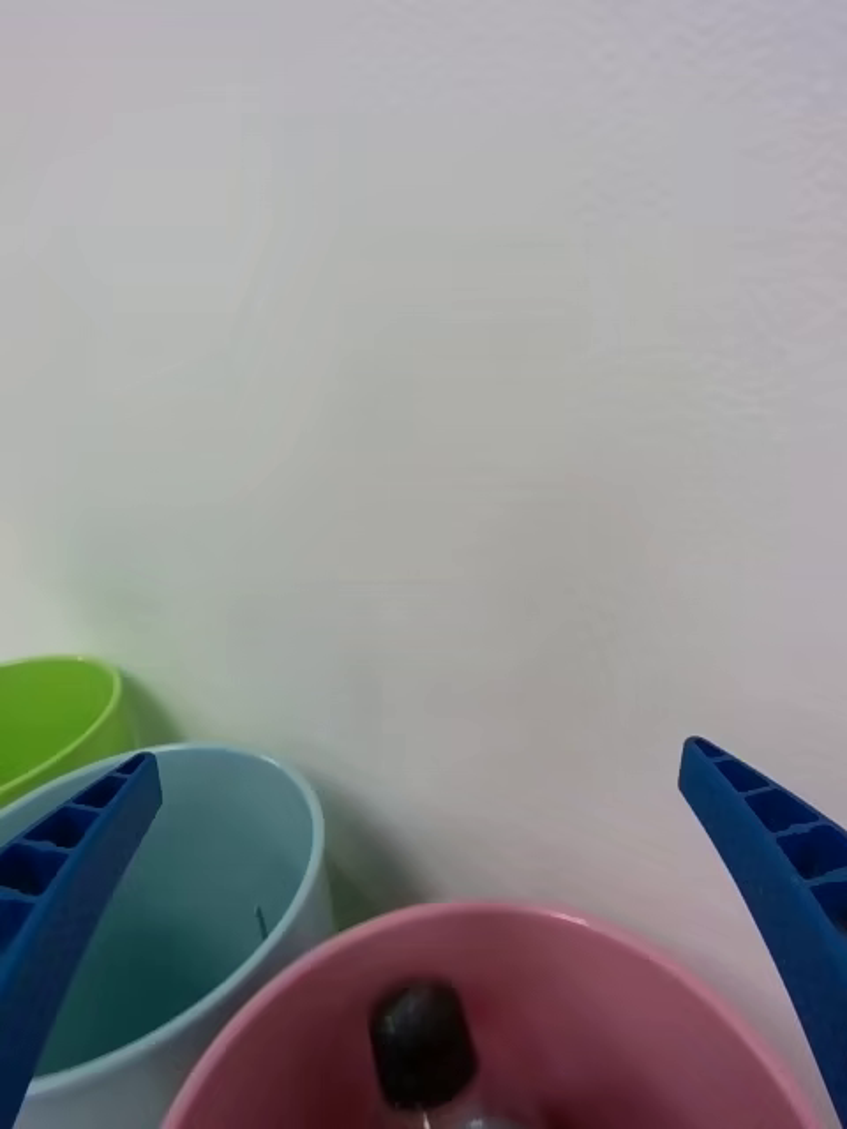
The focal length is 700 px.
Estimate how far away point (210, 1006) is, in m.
0.21
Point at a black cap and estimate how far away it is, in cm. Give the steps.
Location: (420, 1041)
Endpoints: (375, 1059), (471, 1035)
Span in the image = sqrt((471 - 375)^2 + (1059 - 1035)^2) = 99 px
Physical span ≈ 3.4 cm
Distance = focal length * physical span / span in the image = 700 * 3.4 / 99 = 24.0 cm
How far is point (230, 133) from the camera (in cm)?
23.5
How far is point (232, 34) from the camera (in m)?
0.22
